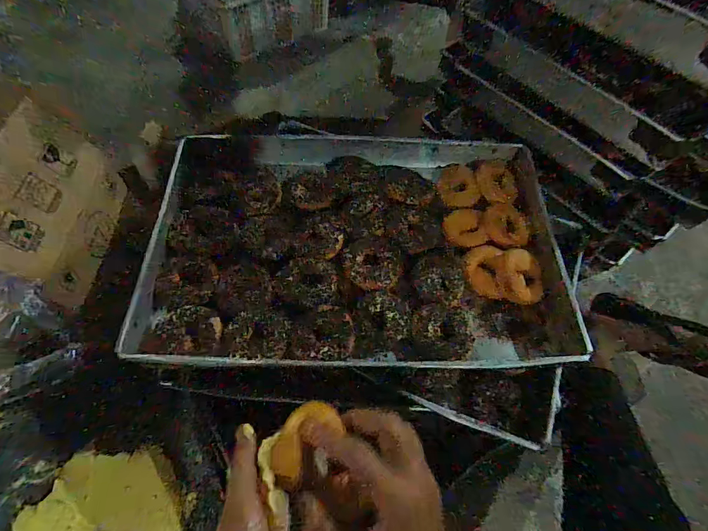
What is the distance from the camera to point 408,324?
1.805ft

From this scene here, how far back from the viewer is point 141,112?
24.82 inches

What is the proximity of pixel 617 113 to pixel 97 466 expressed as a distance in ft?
3.264

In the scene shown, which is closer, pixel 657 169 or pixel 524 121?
pixel 657 169

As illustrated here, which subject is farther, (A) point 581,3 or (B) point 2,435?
(A) point 581,3

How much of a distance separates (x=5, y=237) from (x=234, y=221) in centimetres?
28.0

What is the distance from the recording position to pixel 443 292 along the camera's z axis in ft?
1.894

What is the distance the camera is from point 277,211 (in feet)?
2.104

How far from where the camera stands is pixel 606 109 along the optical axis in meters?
0.564

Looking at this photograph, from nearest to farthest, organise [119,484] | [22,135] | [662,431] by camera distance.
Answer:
[662,431] < [22,135] < [119,484]

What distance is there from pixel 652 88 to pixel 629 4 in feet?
0.375

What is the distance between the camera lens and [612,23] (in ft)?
1.693

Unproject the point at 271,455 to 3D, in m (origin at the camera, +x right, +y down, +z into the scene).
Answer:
(-0.061, 0.140, 0.286)

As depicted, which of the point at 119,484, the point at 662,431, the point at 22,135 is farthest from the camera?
the point at 119,484

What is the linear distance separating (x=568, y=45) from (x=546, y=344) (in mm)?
454

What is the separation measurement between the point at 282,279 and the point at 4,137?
1.299 ft

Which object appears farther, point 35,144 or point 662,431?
point 35,144

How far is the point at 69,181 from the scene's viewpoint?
0.558 meters

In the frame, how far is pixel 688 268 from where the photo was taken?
529 mm

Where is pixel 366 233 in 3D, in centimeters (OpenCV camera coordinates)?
(2.0, -5.3, 62.9)

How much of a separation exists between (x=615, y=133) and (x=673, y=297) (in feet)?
0.826

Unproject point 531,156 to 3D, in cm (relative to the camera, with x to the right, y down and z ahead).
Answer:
(31.3, -19.3, 66.9)

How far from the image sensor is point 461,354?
52.9cm
